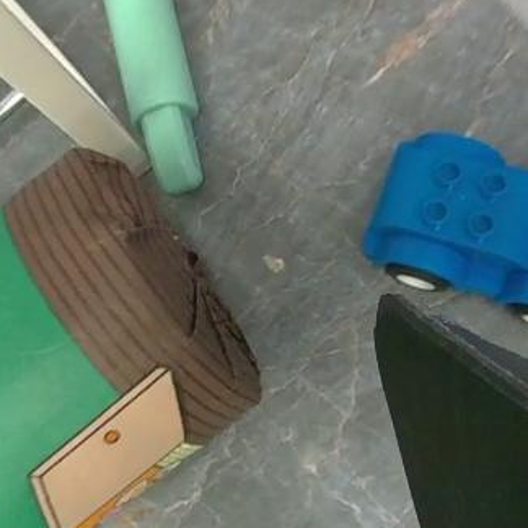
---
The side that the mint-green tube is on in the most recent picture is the left.
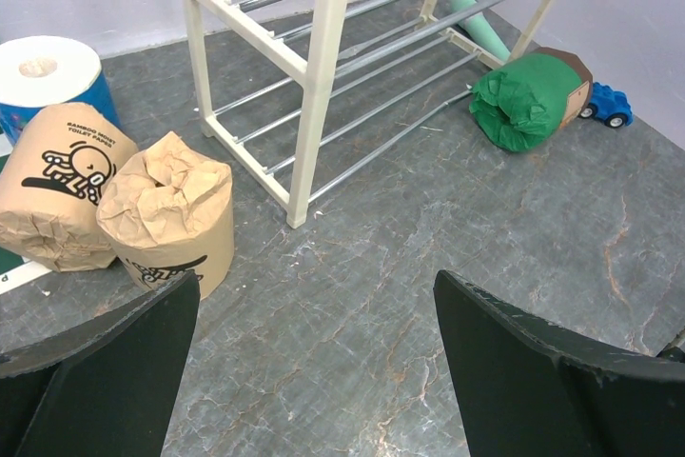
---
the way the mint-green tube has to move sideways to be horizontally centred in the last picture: left.
